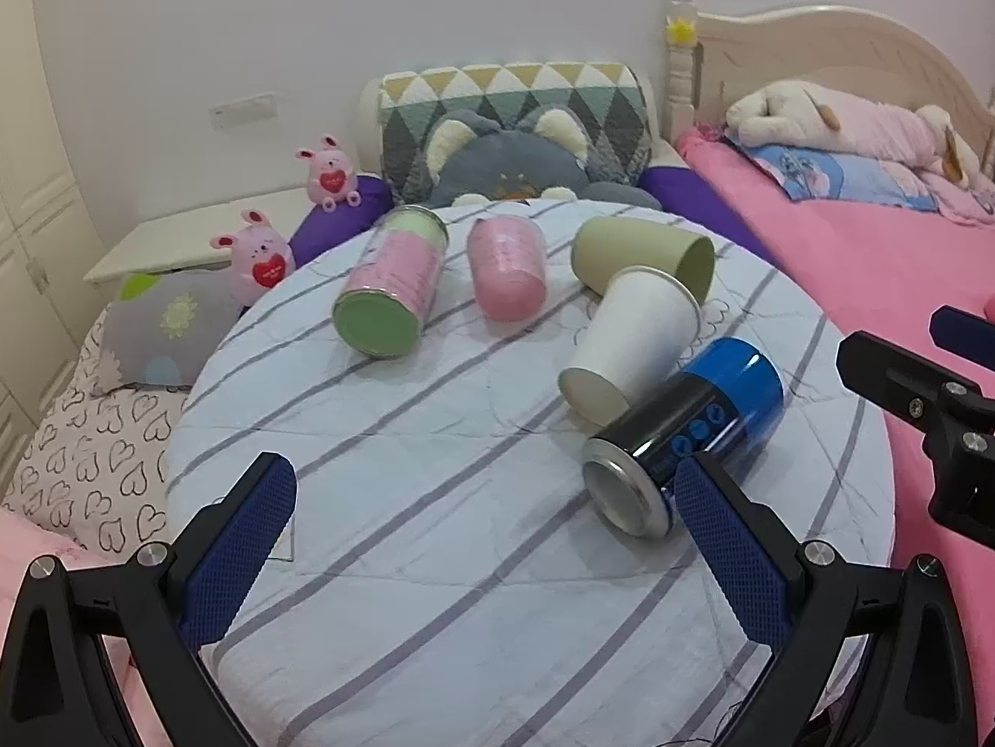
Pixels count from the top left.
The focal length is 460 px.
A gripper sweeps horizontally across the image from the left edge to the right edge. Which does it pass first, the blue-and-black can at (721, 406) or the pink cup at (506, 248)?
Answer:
the pink cup
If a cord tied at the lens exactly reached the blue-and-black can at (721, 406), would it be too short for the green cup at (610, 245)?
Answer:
yes
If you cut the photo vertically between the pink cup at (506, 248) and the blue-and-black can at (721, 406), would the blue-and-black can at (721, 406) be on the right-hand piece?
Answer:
yes
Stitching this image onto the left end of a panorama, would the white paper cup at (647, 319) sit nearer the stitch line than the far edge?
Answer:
yes
